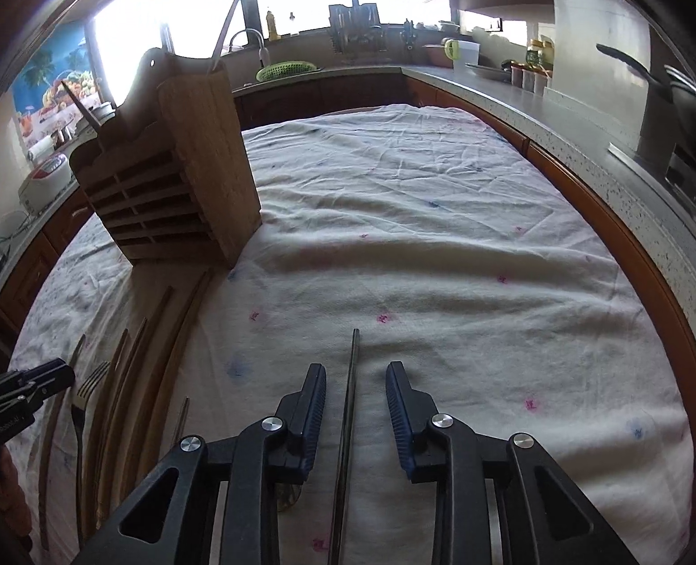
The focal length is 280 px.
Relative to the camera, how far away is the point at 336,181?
0.24 metres

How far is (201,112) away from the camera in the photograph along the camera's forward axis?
0.12 metres

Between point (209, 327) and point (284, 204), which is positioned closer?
point (209, 327)

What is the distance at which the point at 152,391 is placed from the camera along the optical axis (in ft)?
0.39

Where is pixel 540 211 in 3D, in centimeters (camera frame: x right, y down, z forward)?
(16.4, -6.4, 18.9)

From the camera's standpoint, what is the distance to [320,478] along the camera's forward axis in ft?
0.29

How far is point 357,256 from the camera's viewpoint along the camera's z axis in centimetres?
16.7

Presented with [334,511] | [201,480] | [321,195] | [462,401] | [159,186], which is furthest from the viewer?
[321,195]

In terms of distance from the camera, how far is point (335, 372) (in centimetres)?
12.1

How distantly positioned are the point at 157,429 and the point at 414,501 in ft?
0.42

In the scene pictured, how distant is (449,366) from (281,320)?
8.9 cm

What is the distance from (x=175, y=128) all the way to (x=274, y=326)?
0.401ft

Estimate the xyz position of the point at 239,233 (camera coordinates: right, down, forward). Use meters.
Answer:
(-0.077, -0.036, 0.183)

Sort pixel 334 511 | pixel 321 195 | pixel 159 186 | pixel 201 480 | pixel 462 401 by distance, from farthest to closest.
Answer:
pixel 321 195
pixel 159 186
pixel 462 401
pixel 334 511
pixel 201 480

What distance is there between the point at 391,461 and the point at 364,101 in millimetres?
1187

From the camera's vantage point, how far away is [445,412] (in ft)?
0.33

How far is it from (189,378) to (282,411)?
77 millimetres

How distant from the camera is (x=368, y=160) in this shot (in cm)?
26.4

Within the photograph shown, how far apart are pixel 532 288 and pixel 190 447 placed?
0.594ft

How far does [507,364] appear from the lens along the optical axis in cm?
11.2

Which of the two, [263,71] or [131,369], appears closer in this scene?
[131,369]

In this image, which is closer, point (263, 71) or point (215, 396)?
point (215, 396)

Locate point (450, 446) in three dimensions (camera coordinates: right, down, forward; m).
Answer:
(0.028, 0.044, 0.061)
